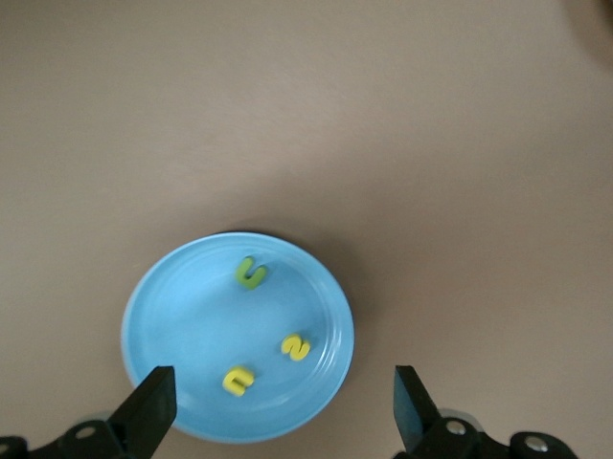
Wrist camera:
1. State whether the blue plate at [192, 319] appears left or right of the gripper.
left
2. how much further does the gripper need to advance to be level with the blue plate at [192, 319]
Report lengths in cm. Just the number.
16.3
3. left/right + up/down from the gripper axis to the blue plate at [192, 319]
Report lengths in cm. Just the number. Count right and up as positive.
[-9.4, -2.9]
